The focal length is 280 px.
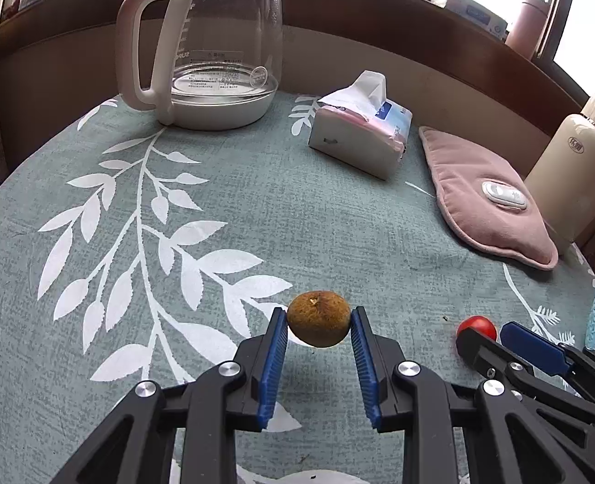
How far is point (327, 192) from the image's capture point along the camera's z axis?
224 mm

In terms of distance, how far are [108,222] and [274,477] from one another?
0.177 m

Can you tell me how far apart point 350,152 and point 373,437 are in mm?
241

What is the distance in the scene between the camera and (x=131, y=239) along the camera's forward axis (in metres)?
0.158

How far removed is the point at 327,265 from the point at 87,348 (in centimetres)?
15.2

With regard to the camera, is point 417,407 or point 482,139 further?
point 482,139

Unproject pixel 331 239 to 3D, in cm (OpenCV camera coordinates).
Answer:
(2.3, -0.2, 19.3)

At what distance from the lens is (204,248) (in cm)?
16.8

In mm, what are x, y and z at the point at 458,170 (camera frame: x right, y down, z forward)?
(178, -80, 273)

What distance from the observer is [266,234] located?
7.29 inches

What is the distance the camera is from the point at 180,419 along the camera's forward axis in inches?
2.58

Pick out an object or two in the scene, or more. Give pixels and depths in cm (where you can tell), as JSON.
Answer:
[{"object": "tissue pack", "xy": [361, 128], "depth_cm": 24.7}, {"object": "tomato", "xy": [478, 325], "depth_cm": 14.4}, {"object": "cream thermos", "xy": [584, 160]}, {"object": "glass kettle", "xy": [216, 45]}, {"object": "brown kiwi-like fruit", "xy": [318, 318], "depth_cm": 11.1}]

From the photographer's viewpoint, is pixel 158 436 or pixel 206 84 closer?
pixel 158 436

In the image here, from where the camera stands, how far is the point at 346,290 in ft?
0.561

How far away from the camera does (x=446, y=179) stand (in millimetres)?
266

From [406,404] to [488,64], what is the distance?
1.775 ft

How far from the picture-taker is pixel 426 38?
1.099 ft
